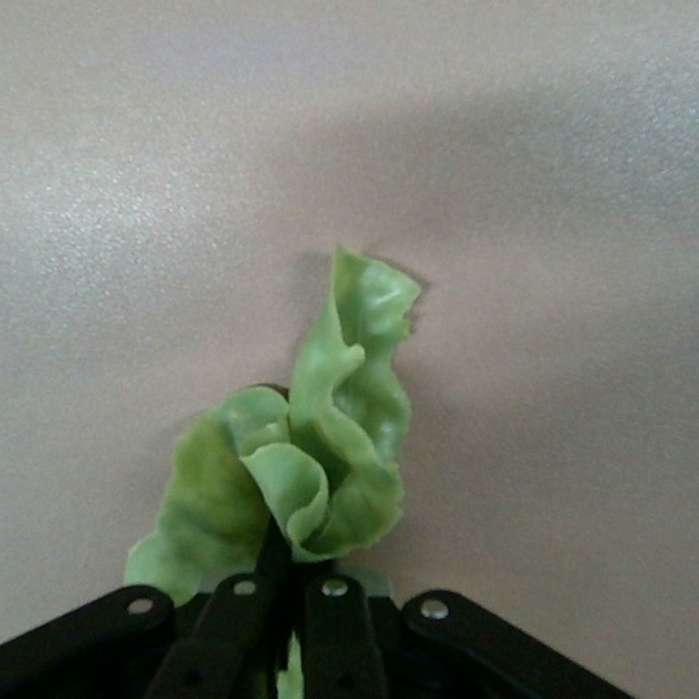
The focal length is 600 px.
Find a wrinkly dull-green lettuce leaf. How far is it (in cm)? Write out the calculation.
Location: (311, 460)
Endpoints: (229, 396), (387, 530)
Apparent size = sqrt((387 - 229)**2 + (530 - 396)**2) = 207 px
Real size ~ 4.8 cm
Depth = focal length * real size / apparent size = 600 * 4.8 / 207 = 13.9 cm
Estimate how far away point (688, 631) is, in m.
0.161
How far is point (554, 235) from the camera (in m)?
0.139
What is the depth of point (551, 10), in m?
0.129
